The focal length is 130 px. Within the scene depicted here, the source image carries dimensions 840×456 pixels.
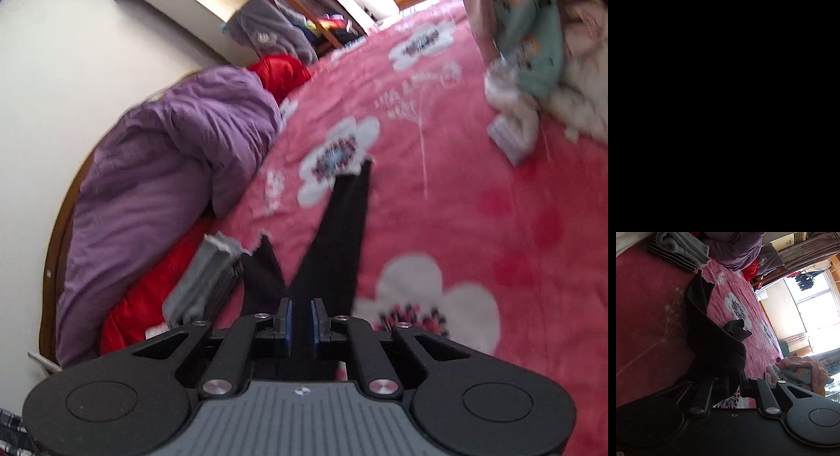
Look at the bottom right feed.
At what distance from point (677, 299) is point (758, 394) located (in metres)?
0.316

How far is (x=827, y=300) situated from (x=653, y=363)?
399.2 centimetres

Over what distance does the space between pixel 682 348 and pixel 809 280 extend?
269.0cm

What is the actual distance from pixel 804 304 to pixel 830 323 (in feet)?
3.114

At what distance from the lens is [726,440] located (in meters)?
0.042

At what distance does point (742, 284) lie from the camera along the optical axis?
874 mm

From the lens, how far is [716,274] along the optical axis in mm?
559

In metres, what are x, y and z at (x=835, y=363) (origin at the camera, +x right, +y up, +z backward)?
(2.002, -0.367, -1.750)

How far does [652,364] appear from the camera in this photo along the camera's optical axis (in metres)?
0.207

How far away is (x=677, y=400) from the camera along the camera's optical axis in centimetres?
6.7

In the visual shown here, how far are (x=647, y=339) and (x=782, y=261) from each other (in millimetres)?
1537

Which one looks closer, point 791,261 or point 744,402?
point 744,402

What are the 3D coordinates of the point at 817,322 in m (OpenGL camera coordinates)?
(2.495, 0.594, -2.934)

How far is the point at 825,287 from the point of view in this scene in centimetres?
256.7

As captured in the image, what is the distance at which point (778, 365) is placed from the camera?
69.8 centimetres

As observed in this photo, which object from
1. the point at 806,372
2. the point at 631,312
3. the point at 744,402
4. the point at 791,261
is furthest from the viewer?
the point at 791,261

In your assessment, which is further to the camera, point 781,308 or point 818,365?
point 781,308

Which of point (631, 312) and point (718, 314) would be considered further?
point (718, 314)

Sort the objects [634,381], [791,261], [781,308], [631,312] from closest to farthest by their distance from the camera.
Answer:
[634,381] < [631,312] < [791,261] < [781,308]

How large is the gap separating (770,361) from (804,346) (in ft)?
10.201

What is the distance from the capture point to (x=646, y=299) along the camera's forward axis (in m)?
0.228

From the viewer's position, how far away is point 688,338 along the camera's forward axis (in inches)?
11.64

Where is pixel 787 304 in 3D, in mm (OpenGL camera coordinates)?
(1614, 1088, -3146)
